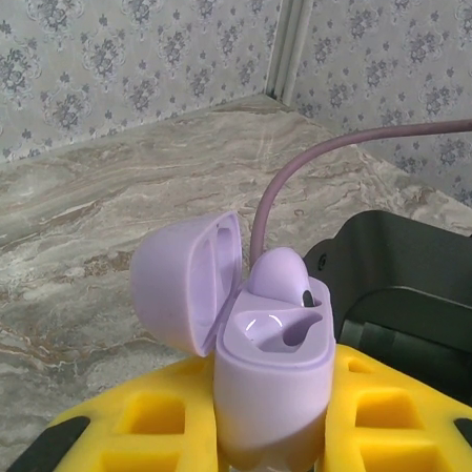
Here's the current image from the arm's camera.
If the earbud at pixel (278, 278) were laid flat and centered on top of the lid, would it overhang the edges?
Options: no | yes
no
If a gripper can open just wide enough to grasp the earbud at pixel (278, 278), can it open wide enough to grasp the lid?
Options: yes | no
no
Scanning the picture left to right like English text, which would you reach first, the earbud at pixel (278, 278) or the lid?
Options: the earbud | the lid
the lid
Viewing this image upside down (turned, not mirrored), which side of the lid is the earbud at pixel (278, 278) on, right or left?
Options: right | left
left
